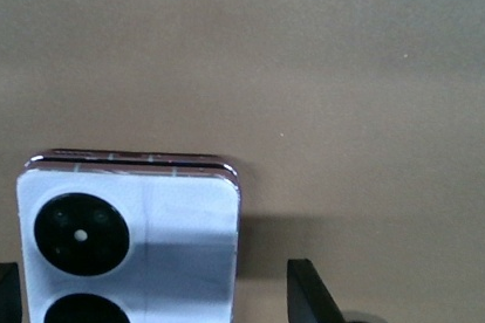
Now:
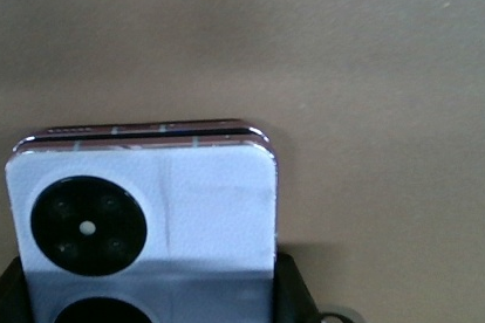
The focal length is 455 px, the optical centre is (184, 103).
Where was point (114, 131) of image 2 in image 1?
[110, 157]
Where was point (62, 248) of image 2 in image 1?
[58, 250]
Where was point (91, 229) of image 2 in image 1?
[84, 237]
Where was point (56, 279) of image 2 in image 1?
[51, 275]
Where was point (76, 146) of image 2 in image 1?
[76, 168]
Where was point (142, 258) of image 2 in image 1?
[124, 263]
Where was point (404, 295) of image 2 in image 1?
[356, 301]
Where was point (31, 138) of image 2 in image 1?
[40, 157]
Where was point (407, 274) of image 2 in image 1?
[359, 283]
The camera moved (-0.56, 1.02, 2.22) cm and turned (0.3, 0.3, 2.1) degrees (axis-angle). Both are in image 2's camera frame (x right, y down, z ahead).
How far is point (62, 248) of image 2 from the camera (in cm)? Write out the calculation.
Match in image 1: (58, 250)
Lens distortion: small
Without the rotation = (58, 250) rotated by (-0.3, -0.3, -2.1) degrees = (61, 257)
Shift in y = 257 - 248 = 9 px, too small to triangulate
Depth by eye: about 12.9 cm
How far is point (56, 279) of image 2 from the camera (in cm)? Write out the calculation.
Match in image 1: (51, 275)
Lens distortion: small
Without the rotation = (51, 275) rotated by (-0.3, -0.3, -2.1) degrees = (55, 283)
Shift in y = 283 - 279 = 4 px, too small to triangulate
Depth by eye: about 13.3 cm
